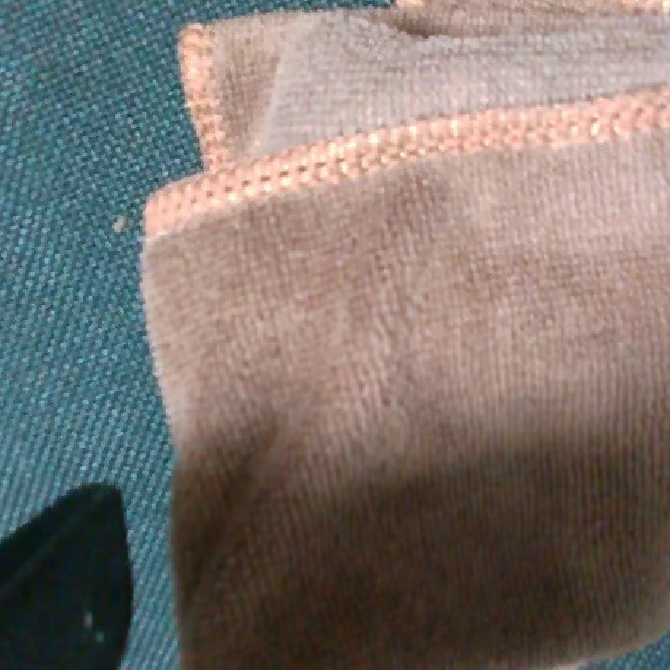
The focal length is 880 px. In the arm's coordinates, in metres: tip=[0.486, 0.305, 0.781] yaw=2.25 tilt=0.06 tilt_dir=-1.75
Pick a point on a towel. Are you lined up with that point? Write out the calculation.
Towel: pixel (478, 378)
Where the gripper would land: (438, 540)
Gap right in the picture: about 0.005 m
Gap up in the picture: about 0.023 m
Picture right, in the arm's axes = (cos(yaw), sin(yaw)) = (cos(2.25), sin(2.25)) = (-0.628, 0.778)
Picture up, in the arm's axes = (-sin(yaw), cos(yaw)) = (-0.778, -0.628)
Move = gap right * picture right + gap up * picture up = 0.005 * (-0.628, 0.778) + 0.023 * (-0.778, -0.628) = (-0.021, -0.011) m
Goal = tip + move = (0.486, 0.305) + (-0.021, -0.011) = (0.465, 0.294) m
Length of the move = sqrt((-0.021)^2 + (-0.011)^2) = 0.024 m
Lined up (within 0.02 m)? 0.024 >= 0.02, so no
